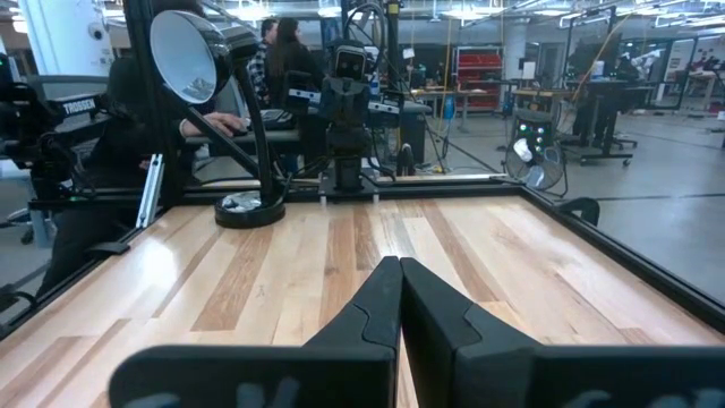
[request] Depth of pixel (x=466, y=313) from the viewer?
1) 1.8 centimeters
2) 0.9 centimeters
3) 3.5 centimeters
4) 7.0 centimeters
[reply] 4)
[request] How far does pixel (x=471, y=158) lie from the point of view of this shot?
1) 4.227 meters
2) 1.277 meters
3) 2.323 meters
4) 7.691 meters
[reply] 1)
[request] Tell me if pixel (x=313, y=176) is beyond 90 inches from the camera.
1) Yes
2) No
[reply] 2)
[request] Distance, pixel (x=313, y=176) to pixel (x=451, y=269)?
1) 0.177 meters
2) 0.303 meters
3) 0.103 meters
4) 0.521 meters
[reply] 4)
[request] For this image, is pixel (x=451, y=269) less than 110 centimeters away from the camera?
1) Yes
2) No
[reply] 1)
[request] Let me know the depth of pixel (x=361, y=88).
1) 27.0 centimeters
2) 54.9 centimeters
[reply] 2)
